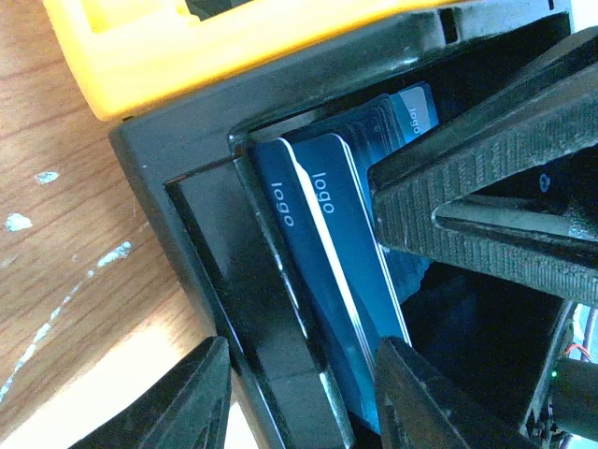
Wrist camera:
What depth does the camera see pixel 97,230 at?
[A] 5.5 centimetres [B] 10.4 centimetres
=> B
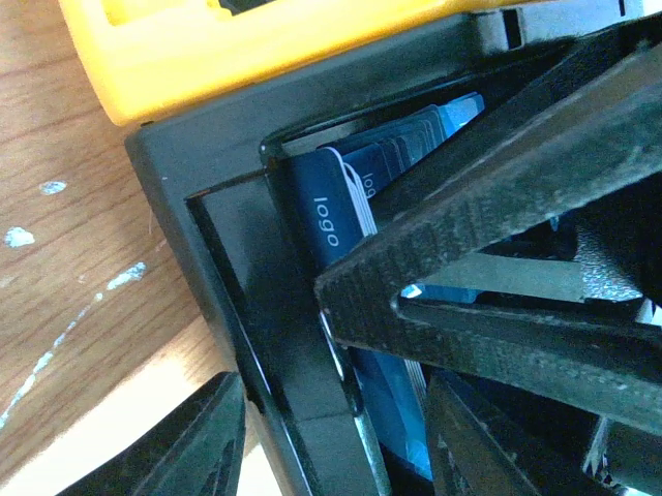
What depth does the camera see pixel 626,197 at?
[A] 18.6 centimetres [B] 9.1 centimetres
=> B
